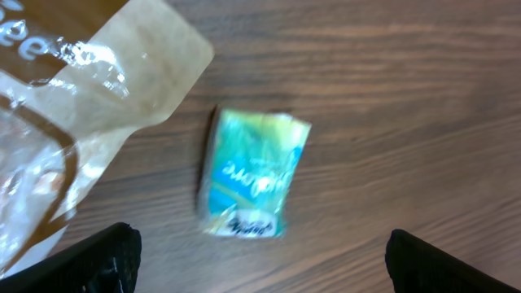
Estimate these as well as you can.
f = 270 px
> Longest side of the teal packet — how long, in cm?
6.9 cm
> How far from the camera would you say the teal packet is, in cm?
13.3 cm
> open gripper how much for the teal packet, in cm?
4.6 cm
